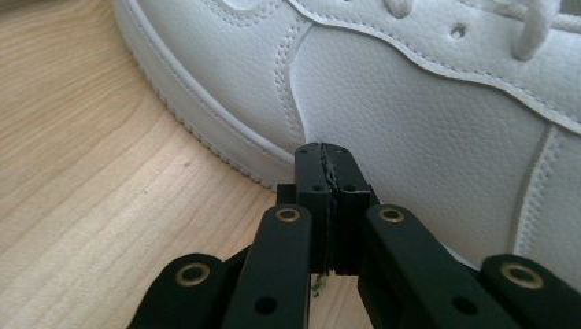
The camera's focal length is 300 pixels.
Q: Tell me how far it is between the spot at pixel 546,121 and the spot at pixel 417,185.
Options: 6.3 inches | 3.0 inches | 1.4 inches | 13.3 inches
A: 1.4 inches
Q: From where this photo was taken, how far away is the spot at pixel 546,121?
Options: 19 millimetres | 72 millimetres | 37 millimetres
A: 72 millimetres
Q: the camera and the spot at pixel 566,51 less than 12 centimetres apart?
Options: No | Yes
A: Yes
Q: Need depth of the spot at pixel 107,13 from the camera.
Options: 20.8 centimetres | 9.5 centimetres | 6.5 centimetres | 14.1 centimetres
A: 14.1 centimetres
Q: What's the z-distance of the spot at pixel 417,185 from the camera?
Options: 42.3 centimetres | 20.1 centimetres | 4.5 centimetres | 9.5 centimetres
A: 9.5 centimetres
